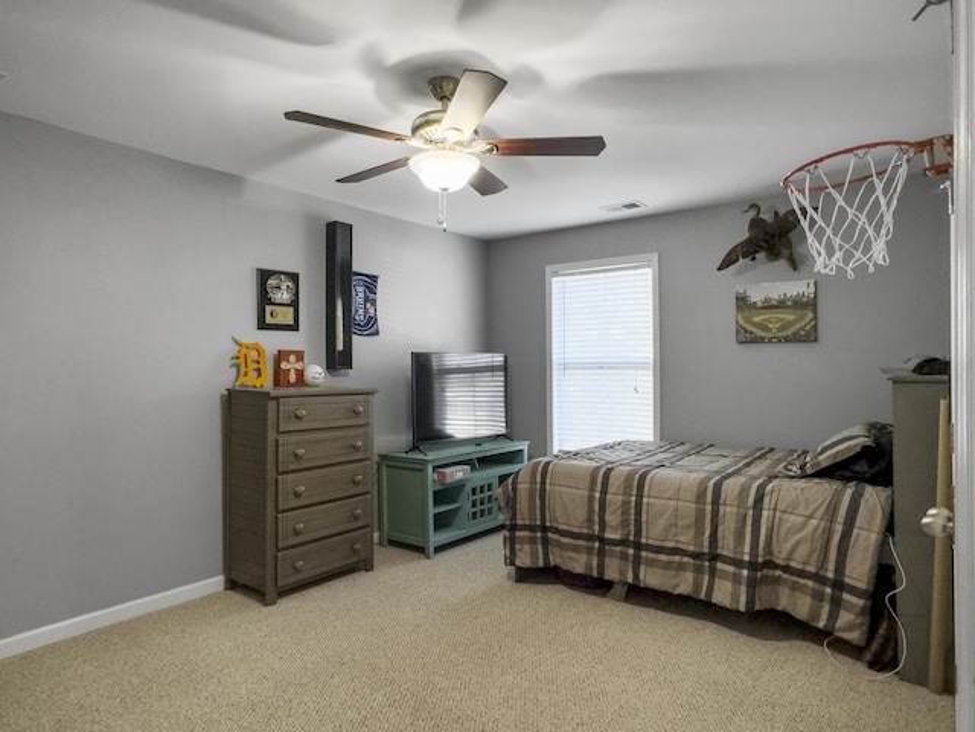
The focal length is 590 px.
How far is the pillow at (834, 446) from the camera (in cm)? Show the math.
Endpoints: (803, 465), (872, 432)
Real size ≈ 35.0 cm
Size in the image = √((872 − 803)² + (465 − 432)²) = 76 px
Distance = focal length × real size / size in the image = 590 × 35.0 / 76 = 271.7 cm
